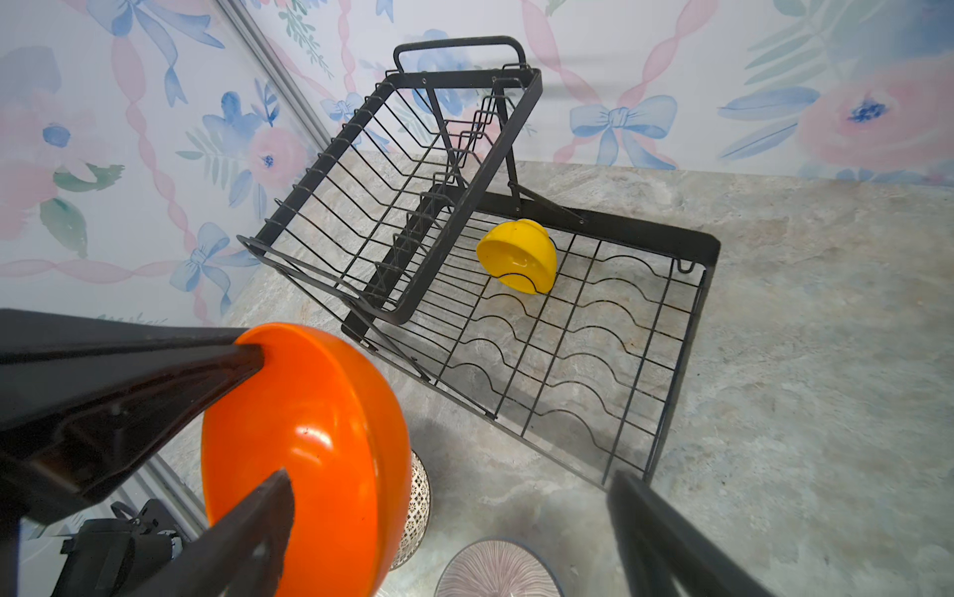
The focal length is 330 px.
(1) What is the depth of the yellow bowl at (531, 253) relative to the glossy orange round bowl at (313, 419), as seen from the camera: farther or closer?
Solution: farther
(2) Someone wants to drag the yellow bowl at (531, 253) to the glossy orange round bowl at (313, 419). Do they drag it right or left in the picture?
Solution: left
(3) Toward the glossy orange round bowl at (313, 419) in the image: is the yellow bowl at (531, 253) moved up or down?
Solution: down
